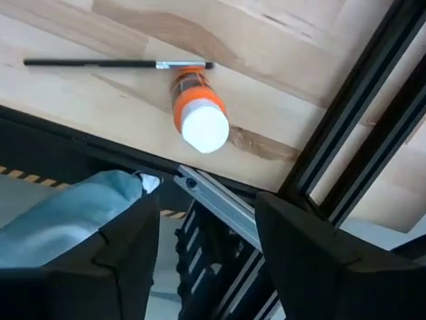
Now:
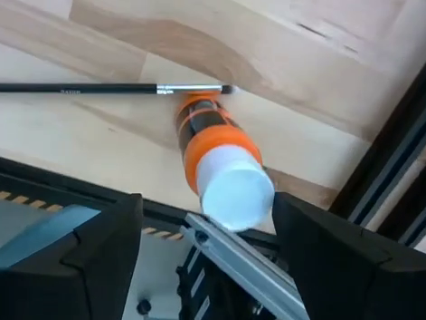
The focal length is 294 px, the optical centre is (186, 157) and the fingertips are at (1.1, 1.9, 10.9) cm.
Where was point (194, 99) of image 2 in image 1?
[183, 72]
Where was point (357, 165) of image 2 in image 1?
[316, 128]
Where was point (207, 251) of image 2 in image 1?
[195, 194]
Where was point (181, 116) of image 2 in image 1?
[174, 85]
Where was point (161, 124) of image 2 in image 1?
[159, 92]
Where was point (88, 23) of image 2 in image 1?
[105, 14]
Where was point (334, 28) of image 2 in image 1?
[293, 18]
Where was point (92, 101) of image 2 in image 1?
[106, 74]
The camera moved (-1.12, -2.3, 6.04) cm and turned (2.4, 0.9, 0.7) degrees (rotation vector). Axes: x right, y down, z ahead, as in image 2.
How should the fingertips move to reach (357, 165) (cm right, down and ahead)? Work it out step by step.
In image 1: (316, 128)
Lens distortion: small
With the camera's turn undone = (316, 128) rotated by (-2.4, -0.9, -0.7) degrees = (310, 139)
Disparity in x = 310 - 357 = -47 px
Pixels from centre = 310 - 186 = 124 px
Depth = (focal length × move right - pixels from centre × move ahead) / disparity = (294 × (-1.12) - 124 × 6.04) / (-47) = (-329.28 - 748.96) / (-47) = -1078.24 / (-47) = 22.9 cm
Right of the camera = (x - centre x) × depth / focal length = (357 - 186) × 22.9 / 294 = 13.3 cm
Down from the camera = (y - centre y) × depth / focal length = (165 - 157) × 22.9 / 294 = 0.6 cm
From the fingertips = (right, down, depth) - fingertips = (13.3, 0.6, 22.9) - (1.1, 1.9, 10.9) = (12.2, -1.3, 12.0) cm
Would closing now pinch that exact spot? no
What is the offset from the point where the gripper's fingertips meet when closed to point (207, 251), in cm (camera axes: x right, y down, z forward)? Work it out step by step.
In image 1: (195, 194)
Lens distortion: small
With the camera's turn undone = (195, 194) rotated by (-2.4, -0.9, -0.7) degrees = (191, 206)
Disparity in y = 206 - 251 = -45 px
Pixels from centre = 206 - 157 = 49 px
Depth = (focal length × move down - pixels from centre × move ahead) / disparity = (294 × (-2.3) - 49 × 6.04) / (-45) = (-676.2 - 295.96) / (-45) = -972.16 / (-45) = 21.6 cm
Right of the camera = (x - centre x) × depth / focal length = (207 - 186) × 21.6 / 294 = 1.5 cm
Down from the camera = (y - centre y) × depth / focal length = (251 - 157) × 21.6 / 294 = 6.9 cm
From the fingertips = (right, down, depth) - fingertips = (1.5, 6.9, 21.6) - (1.1, 1.9, 10.9) = (0.4, 5.0, 10.7) cm
Would closing now pinch that exact spot? no
